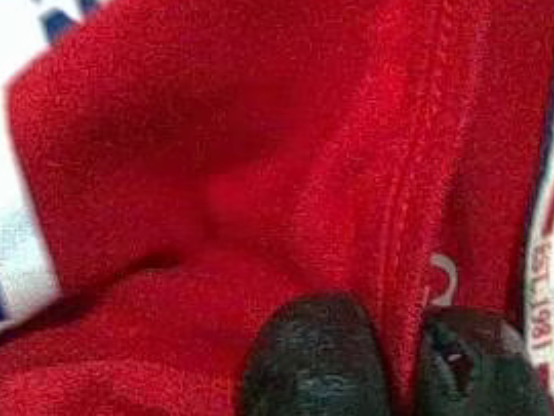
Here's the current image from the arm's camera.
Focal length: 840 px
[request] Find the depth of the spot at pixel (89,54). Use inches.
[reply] Depth: 4 in.
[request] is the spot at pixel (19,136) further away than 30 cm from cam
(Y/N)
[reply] N
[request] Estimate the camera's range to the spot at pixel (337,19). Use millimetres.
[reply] Roughly 110 mm.
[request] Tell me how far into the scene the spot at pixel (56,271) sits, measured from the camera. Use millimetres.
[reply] 107 mm.
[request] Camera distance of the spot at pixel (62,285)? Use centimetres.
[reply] It's roughly 11 cm from the lens.
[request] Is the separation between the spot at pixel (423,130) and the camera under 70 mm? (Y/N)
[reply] N
